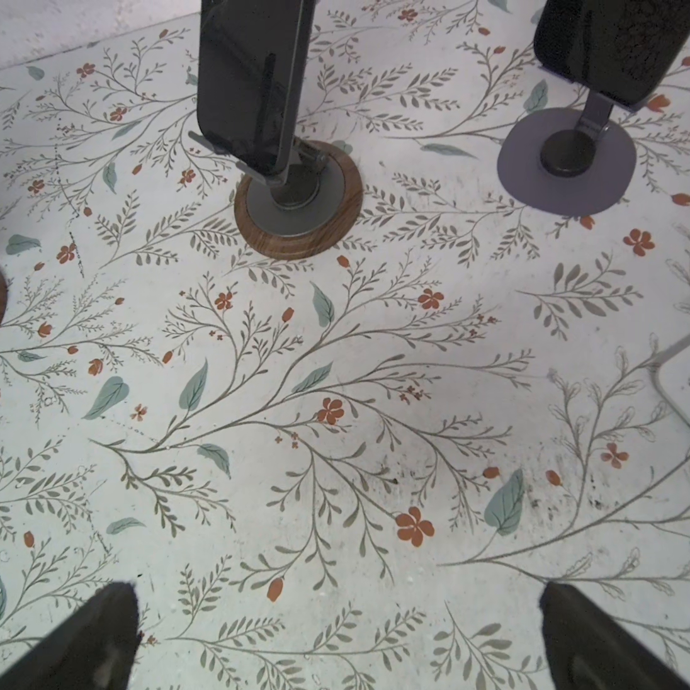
The correct sideways move for the gripper to avoid the phone stand at <566, 161> is to the left.
Keeping the gripper fixed, to line up with it the dark phone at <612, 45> would have to be pushed in this view to the left.
The way the dark phone must go, vertically in the frame, to land at the phone stand at <566, 161> is down.
